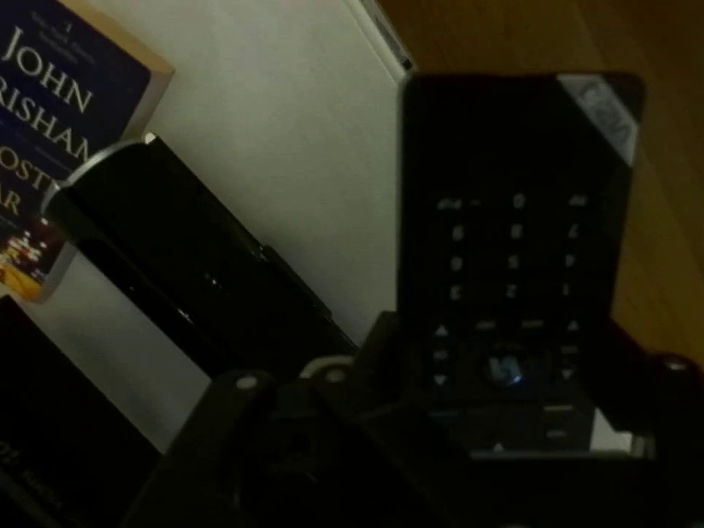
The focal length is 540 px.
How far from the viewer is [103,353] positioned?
1.410 ft

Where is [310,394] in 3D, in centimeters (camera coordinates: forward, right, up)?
(12.0, -0.9, -2.9)

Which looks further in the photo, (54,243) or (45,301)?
(45,301)

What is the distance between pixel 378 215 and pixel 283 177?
0.212ft

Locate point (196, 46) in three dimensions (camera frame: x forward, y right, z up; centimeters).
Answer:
(32.8, -9.1, 12.9)

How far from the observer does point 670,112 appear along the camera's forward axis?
81.6 cm

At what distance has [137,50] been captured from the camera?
1.063ft

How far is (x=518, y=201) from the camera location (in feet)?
0.433

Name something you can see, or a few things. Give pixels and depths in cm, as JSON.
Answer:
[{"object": "black soundbar", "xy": [188, 257], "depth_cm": 31.3}, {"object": "remote", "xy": [514, 243], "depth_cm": 13.6}, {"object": "book", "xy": [26, 140], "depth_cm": 34.8}]

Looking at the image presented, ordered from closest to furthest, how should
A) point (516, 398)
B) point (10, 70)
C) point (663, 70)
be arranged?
point (516, 398), point (10, 70), point (663, 70)

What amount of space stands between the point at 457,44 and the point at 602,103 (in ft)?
2.630

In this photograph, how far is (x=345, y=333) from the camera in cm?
37.4

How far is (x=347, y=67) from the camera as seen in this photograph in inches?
12.31

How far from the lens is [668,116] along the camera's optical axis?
819mm

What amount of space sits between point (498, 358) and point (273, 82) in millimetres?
240

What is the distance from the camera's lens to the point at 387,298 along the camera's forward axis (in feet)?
1.177

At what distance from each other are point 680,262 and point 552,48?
1.392ft

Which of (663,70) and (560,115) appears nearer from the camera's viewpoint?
(560,115)
